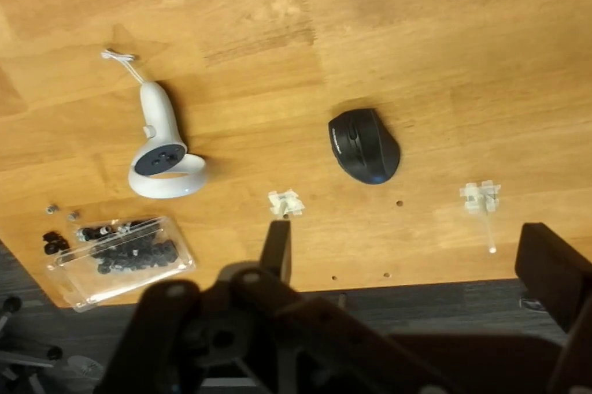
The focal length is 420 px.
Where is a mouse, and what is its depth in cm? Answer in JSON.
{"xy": [365, 147], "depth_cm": 48.0}
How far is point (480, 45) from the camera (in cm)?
42.9
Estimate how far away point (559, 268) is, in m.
0.132
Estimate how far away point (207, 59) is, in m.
0.485
